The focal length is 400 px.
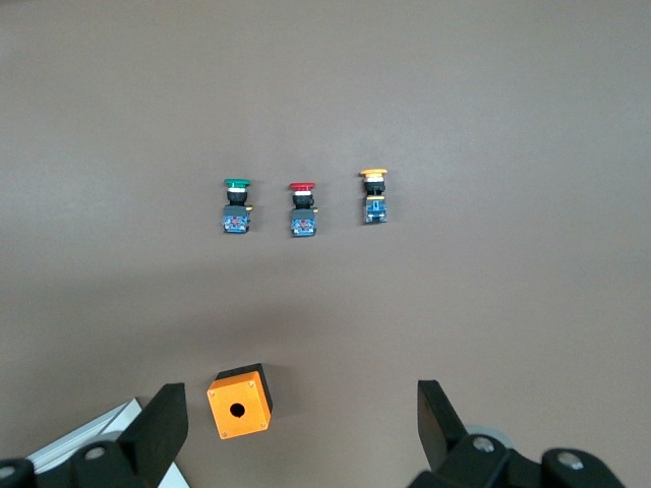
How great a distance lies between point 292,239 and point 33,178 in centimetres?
40.2

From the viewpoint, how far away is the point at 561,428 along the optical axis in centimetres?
63.3

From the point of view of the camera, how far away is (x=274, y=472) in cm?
64.1

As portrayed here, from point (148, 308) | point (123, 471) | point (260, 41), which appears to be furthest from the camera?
point (148, 308)

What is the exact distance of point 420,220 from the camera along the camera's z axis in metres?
0.597

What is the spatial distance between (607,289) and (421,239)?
0.999 feet

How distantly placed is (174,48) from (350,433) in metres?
0.651

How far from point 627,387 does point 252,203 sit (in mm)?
662

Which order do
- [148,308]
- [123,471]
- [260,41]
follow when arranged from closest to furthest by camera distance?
1. [123,471]
2. [260,41]
3. [148,308]

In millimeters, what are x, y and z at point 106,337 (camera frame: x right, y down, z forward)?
(-349, 144, 615)

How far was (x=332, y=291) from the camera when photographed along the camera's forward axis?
0.609m

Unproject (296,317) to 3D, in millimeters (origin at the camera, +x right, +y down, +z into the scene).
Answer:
(-49, 112, 613)

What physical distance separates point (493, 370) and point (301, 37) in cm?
58.9

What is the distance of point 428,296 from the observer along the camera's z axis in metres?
0.610

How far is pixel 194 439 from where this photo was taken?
0.633 meters

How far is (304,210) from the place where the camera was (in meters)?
0.574

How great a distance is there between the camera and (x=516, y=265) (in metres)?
0.605

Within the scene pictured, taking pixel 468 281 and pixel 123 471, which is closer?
pixel 123 471

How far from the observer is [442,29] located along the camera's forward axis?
567mm

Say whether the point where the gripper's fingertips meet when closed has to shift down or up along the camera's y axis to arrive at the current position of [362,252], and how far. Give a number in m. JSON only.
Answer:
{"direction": "up", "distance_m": 0.049}

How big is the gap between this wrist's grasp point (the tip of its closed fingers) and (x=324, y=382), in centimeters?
48.7

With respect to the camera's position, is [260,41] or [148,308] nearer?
[260,41]

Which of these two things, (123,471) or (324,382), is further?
(324,382)

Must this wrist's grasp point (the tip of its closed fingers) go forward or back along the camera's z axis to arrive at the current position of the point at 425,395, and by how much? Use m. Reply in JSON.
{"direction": "back", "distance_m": 0.026}

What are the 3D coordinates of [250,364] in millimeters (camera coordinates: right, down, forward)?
(-122, 188, 621)

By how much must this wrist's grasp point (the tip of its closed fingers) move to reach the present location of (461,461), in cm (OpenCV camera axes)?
(4.4, -0.5, -6.6)

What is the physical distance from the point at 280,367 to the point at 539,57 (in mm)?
609
